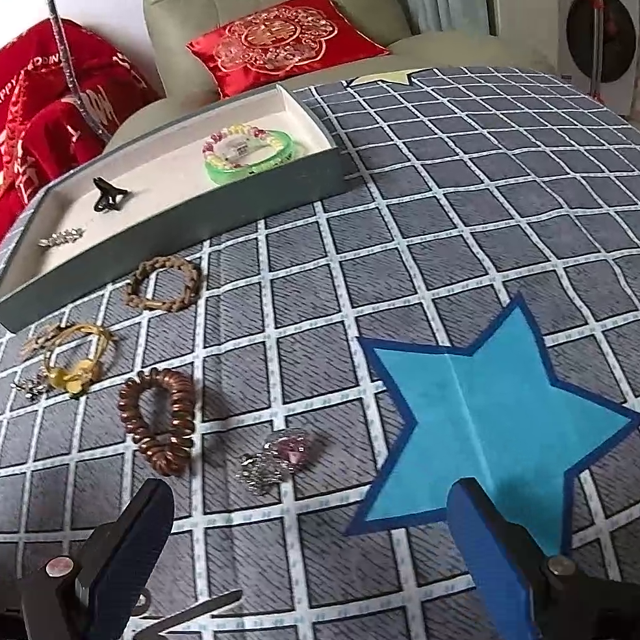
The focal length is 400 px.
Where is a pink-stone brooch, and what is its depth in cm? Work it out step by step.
Pixel: (277, 459)
Edge pixels: (264, 442), (287, 477)
Size in pixels = √((287 − 264)² + (477 − 442)²) = 42 px
Real size ≈ 1.7 cm
Distance from the camera = focal length × real size / size in pixels = 400 × 1.7 / 42 = 16.2 cm
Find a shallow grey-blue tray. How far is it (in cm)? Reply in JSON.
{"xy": [164, 247], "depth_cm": 24.9}
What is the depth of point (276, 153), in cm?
28.2
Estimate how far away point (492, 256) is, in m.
0.191
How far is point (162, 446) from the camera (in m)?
0.171
